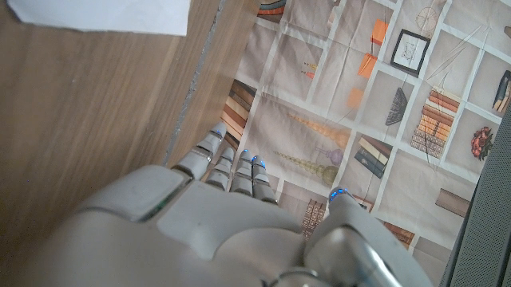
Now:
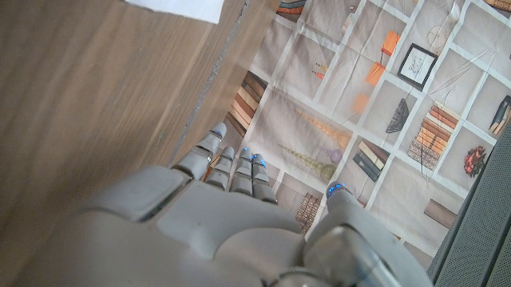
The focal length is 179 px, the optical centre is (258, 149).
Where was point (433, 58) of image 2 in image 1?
[426, 42]
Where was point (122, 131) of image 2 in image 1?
[71, 182]
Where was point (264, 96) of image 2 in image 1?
[254, 104]
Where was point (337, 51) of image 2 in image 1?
[325, 47]
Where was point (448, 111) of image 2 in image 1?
[447, 94]
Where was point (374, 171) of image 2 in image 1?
[378, 166]
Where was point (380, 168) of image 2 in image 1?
[384, 163]
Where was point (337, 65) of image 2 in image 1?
[326, 62]
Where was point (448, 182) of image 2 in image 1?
[457, 169]
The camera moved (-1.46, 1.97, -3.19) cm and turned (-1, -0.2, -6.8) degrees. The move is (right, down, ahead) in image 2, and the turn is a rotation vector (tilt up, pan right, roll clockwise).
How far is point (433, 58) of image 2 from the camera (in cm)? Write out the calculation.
In image 1: (426, 42)
Lens distortion: small, but non-square pixels can throw off triangulation
Depth by eye ~ 56.7 cm
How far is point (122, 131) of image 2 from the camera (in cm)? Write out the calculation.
In image 1: (71, 182)
Lens distortion: small
Without the rotation = (71, 182) rotated by (1, 0.2, 6.8) degrees = (70, 156)
Parallax in x = 70 - 122 = -52 px
Pixels from centre = 70 - 258 = -188 px
Depth = (focal length * move right - pixels from centre * move ahead) / parallax = (179 * (-1.46) - (-188) * (-3.19)) / (-52) = (-261.34 - 599.72) / (-52) = -861.06 / (-52) = 16.6 cm
